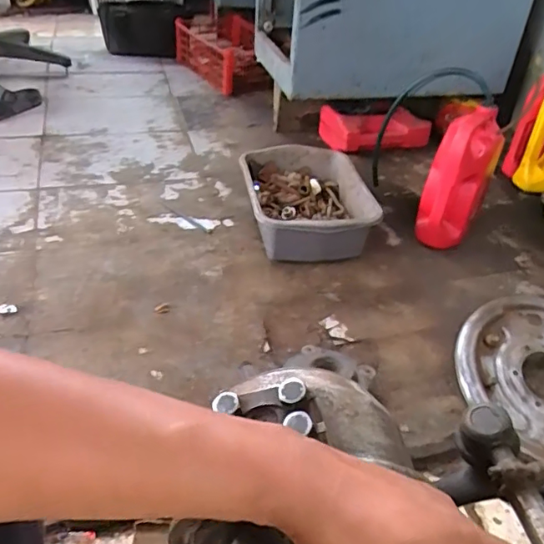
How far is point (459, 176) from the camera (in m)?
1.129
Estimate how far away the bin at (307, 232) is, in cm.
120.8
